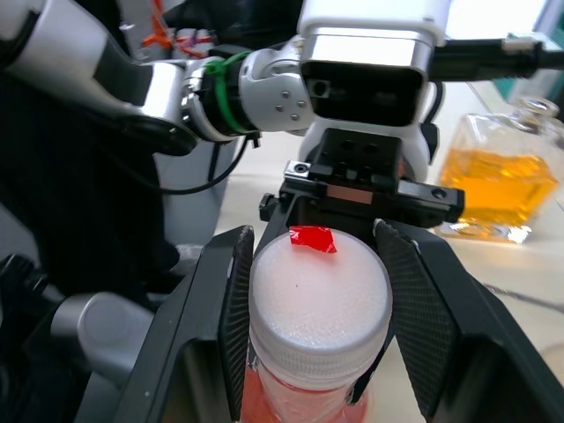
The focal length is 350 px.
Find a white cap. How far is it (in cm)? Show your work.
Location: (320, 306)
Edges: (249, 310), (390, 310)
Span in pixels = 390 - 249 = 141 px
Real span ≈ 3.4 cm
Distance = focal length · real span / span in pixels = 350 · 3.4 / 141 = 8.4 cm
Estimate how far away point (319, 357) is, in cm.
7.7
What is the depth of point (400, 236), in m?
0.09
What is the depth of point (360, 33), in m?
0.10
